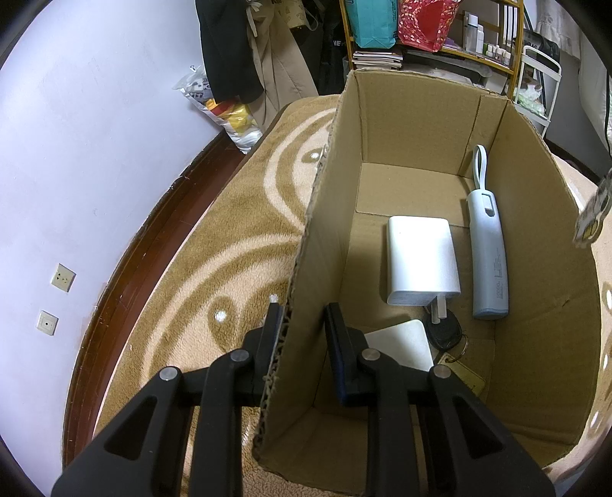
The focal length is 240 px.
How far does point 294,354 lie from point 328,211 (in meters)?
0.063

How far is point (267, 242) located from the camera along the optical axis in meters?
0.226

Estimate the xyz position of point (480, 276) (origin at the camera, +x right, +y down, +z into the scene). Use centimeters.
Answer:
(13.2, 1.9, 13.9)

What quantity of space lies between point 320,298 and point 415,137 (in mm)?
175

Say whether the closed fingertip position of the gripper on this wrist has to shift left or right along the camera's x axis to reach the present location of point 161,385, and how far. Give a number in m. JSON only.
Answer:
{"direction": "left", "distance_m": 0.045}

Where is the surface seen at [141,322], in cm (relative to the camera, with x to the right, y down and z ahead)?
(-18.5, 8.3, 21.5)

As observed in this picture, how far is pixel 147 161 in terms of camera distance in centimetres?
73.9

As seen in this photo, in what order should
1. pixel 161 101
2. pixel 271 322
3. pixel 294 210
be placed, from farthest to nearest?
pixel 161 101, pixel 294 210, pixel 271 322

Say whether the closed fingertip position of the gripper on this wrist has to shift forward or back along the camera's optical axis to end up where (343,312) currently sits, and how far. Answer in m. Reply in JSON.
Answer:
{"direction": "forward", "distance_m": 0.037}

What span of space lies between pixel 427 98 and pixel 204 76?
0.897m

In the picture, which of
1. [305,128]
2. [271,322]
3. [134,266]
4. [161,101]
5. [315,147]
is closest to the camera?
[271,322]

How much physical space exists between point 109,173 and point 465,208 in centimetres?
99.0

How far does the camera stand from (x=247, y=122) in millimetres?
858

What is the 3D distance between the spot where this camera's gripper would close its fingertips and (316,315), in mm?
26

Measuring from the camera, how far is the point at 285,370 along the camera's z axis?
2.87 inches

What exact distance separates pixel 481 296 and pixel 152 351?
30.1cm

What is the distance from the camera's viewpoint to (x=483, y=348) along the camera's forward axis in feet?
0.418

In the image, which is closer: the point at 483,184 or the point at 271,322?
the point at 271,322

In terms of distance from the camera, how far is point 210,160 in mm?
1011

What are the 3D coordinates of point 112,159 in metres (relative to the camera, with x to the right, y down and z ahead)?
(-0.688, -0.330, 0.599)

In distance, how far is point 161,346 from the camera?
19.4cm

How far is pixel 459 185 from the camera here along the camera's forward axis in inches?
7.67

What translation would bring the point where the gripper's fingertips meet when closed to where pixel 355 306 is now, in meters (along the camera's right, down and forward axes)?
(0.039, 0.007, 0.037)

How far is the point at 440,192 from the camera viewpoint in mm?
196

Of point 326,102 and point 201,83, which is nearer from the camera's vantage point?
point 326,102

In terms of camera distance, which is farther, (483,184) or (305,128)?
(305,128)

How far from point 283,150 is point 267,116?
70.4 centimetres
